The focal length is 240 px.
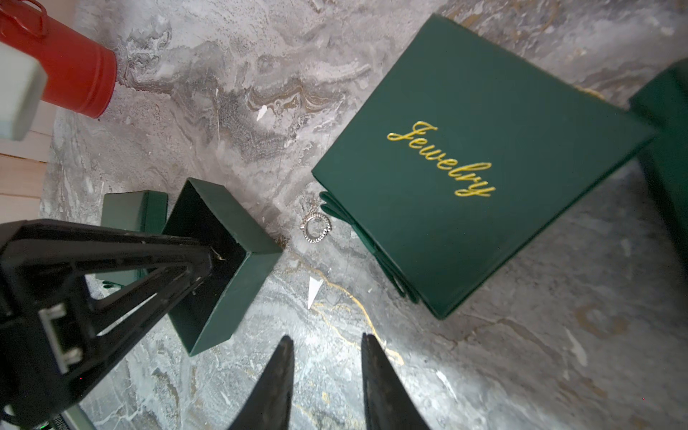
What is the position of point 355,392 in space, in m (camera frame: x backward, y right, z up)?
(-0.138, 0.015, -0.097)

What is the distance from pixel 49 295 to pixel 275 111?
0.499 ft

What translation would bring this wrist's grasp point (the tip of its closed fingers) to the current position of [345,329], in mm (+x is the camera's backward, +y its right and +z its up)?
(-49, 9, -15)

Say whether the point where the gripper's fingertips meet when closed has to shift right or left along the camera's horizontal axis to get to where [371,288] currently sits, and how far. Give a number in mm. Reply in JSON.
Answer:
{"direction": "right", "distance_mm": 23}

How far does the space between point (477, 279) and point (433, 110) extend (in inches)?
2.52

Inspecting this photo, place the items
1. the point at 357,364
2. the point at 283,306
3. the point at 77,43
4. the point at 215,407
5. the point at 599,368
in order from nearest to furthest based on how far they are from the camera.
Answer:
the point at 599,368
the point at 357,364
the point at 283,306
the point at 215,407
the point at 77,43

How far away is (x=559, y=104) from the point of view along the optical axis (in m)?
0.08

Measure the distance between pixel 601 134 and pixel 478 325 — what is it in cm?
8.4

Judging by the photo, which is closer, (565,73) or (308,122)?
(565,73)

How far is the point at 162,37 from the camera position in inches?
10.64

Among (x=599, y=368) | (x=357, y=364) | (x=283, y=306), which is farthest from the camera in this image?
(x=283, y=306)

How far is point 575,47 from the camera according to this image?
10.7cm

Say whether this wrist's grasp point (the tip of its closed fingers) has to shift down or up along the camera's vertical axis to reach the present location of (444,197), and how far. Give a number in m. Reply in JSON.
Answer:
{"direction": "up", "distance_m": 0.056}

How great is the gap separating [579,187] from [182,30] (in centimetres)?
34.1

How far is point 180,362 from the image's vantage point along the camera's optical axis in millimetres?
210

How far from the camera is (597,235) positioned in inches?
3.90

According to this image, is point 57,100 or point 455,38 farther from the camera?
point 57,100

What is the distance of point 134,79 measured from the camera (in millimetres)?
292

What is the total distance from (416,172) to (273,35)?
0.17 meters

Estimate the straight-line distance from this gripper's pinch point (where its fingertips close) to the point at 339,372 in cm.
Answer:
6.2

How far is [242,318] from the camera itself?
181 millimetres

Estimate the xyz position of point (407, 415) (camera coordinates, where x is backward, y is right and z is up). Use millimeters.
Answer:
(-59, 19, -46)

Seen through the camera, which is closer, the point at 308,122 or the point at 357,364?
the point at 357,364

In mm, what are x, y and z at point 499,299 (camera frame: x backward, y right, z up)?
(-112, 79, -38)

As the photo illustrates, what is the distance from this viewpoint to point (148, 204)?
0.731 ft

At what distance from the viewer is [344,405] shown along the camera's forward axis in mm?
141

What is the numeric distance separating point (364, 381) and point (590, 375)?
0.301 feet
